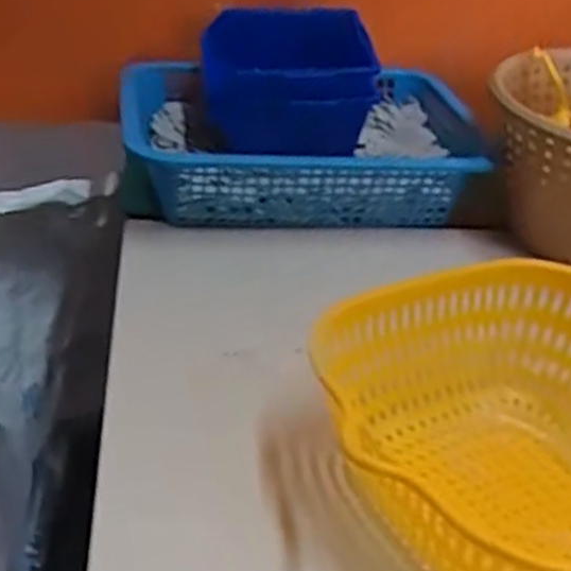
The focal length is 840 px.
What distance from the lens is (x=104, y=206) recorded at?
80.6 centimetres

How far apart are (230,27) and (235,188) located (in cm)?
17.3

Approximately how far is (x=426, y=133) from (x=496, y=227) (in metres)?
0.116

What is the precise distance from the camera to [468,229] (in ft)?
2.264

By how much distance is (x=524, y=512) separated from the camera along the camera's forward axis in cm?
42.7

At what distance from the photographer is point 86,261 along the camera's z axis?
0.844m

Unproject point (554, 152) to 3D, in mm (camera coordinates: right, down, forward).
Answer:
(188, -92, 595)

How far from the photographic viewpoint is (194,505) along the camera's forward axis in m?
0.421

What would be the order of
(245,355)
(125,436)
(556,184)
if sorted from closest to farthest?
(125,436) → (245,355) → (556,184)

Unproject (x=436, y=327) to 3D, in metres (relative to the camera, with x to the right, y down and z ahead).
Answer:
(0.086, 0.024, 0.475)

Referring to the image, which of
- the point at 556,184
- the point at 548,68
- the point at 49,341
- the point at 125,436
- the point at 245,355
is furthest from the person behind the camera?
the point at 49,341

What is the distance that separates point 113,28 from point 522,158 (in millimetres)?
511

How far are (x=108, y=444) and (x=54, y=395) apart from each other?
1.624 feet

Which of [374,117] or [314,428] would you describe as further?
[374,117]

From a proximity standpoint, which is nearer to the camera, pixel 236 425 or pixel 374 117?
pixel 236 425

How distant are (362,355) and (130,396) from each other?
5.25 inches

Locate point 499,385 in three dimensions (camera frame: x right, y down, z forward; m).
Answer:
(0.127, 0.060, 0.497)

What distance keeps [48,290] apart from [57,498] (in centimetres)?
20.8

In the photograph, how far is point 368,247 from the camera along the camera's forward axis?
0.666 m

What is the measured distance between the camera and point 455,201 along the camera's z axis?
0.669 meters

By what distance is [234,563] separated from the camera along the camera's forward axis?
0.404 meters

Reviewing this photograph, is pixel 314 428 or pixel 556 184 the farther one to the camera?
pixel 556 184

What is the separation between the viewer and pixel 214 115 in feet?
2.285
